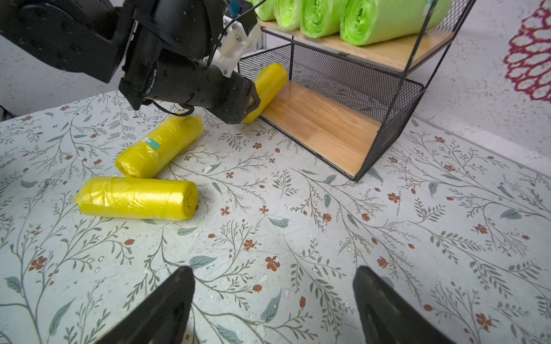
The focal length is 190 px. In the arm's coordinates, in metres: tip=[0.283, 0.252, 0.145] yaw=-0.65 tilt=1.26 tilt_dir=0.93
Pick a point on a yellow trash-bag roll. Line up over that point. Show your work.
Yellow trash-bag roll: pixel (110, 196)
Where the gripper would land: (274, 328)
Gap right in the picture: about -0.201 m
Gap up in the picture: about 0.109 m
Picture right, in the arm's axes = (cos(yaw), sin(yaw)) = (cos(-0.65), sin(-0.65)) = (0.796, -0.605)
Picture up, in the arm's axes = (-sin(yaw), cos(yaw)) = (0.605, 0.796)
Move = gap right * picture right + gap up * picture up = -0.201 * (0.796, -0.605) + 0.109 * (0.605, 0.796) = (-0.094, 0.208) m
New position = tip + move = (0.283, 0.252) + (-0.094, 0.208) = (0.189, 0.460) m
Distance to move = sqrt((-0.094)^2 + 0.208^2) = 0.228 m
Already lined up (within 0.02 m)? 0.228 >= 0.02, so no
